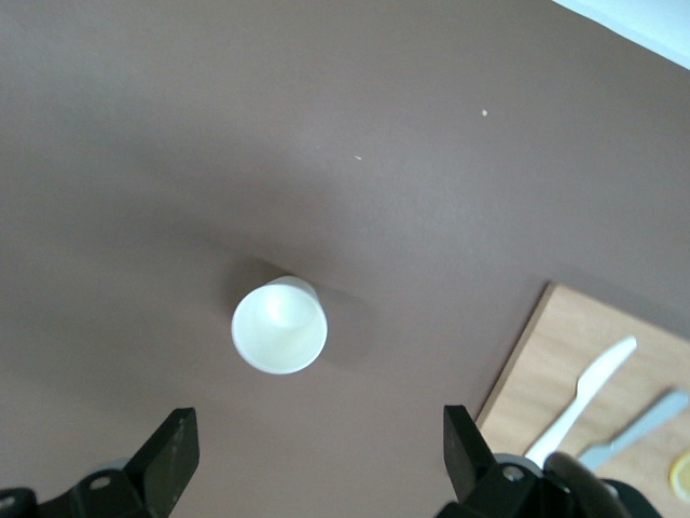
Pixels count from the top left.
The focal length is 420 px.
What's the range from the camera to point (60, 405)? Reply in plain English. 426 mm from the camera.
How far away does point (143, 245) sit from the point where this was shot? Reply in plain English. Its depth is about 403 mm.
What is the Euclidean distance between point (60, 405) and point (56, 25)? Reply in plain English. Roughly 366 mm.
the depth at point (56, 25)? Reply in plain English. 370 mm or so.
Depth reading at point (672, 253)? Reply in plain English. Point (672, 253) sits about 419 mm away.
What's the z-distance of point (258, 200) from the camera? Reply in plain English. Roughly 400 mm.
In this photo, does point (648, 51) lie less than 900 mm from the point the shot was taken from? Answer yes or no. Yes
